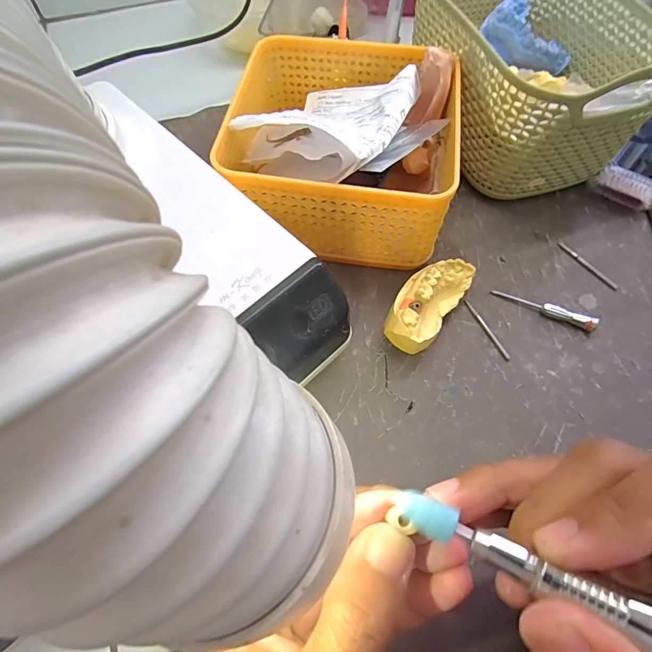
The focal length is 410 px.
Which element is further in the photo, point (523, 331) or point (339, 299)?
point (523, 331)

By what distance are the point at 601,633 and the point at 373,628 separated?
0.177ft

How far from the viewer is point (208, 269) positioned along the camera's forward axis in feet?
0.574

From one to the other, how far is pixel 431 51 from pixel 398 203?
0.345 feet

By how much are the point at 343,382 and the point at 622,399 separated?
5.92 inches

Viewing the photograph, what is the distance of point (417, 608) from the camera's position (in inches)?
5.20

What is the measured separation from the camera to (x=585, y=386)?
0.225 meters

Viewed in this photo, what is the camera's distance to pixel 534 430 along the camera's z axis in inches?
8.43

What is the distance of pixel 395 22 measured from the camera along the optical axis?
0.308 m

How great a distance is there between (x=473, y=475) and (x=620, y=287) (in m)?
0.194

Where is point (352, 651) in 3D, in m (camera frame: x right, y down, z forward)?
(0.007, 0.086, 0.108)

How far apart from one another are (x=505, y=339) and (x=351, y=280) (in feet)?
0.320

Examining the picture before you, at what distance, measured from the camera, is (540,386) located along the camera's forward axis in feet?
0.740

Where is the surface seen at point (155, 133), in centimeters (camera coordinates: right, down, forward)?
(-9.1, -10.3, 21.9)

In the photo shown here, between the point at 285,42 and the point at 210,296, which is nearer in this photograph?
the point at 210,296

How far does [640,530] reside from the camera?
99 millimetres

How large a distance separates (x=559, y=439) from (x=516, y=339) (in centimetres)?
5.8

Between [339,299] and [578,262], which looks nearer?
[339,299]

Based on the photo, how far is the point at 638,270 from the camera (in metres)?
0.261

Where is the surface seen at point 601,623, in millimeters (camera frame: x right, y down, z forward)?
(64, 70, 96)

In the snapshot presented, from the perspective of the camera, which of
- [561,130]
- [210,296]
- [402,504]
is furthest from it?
[561,130]

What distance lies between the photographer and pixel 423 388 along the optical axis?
224 mm

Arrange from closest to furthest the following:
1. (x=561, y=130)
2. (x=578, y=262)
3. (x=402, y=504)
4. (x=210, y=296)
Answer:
1. (x=402, y=504)
2. (x=210, y=296)
3. (x=561, y=130)
4. (x=578, y=262)
